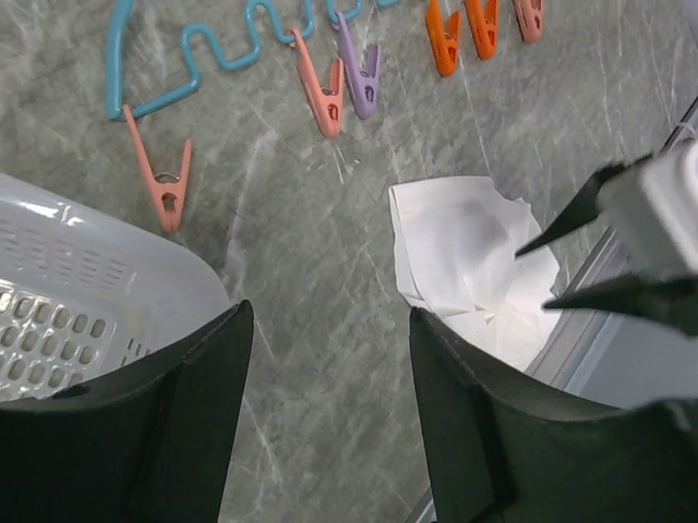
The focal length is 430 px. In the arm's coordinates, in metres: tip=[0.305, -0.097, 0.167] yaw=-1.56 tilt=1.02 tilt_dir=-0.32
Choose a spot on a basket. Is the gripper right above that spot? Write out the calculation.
Basket: at (100, 293)
Going straight down, the gripper lands at: (230, 300)
Gap right in the image ≈ -0.076 m
Gap up in the image ≈ 0.005 m
Image right, in the arm's axes = (cos(yaw), sin(yaw)) = (cos(-1.56), sin(-1.56)) = (0.011, -1.000)
Image up, in the arm's axes = (-sin(yaw), cos(yaw)) = (1.000, 0.011)
Move = gap right × image right + gap up × image up = -0.076 × (0.011, -1.000) + 0.005 × (1.000, 0.011) = (0.004, 0.076) m
Target = tip + move = (0.305, -0.097) + (0.004, 0.076) = (0.309, -0.021) m
Distance to move = √(0.004² + 0.076²) = 0.076 m
Lined up (within 0.02 m)? 0.076 ≥ 0.02, so no
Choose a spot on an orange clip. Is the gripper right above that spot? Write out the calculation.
Orange clip: at (444, 40)
Going straight down, the gripper lands at: (230, 300)
Gap right in the image ≈ 0.171 m
Gap up in the image ≈ 0.223 m
Image right, in the arm's axes = (cos(yaw), sin(yaw)) = (cos(-1.56), sin(-1.56)) = (0.011, -1.000)
Image up, in the arm's axes = (-sin(yaw), cos(yaw)) = (1.000, 0.011)
Move = gap right × image right + gap up × image up = 0.171 × (0.011, -1.000) + 0.223 × (1.000, 0.011) = (0.225, -0.169) m
Target = tip + move = (0.305, -0.097) + (0.225, -0.169) = (0.530, -0.266) m
Distance to move = √(0.225² + (-0.169)²) = 0.281 m
Lined up (within 0.02 m)? 0.281 ≥ 0.02, so no
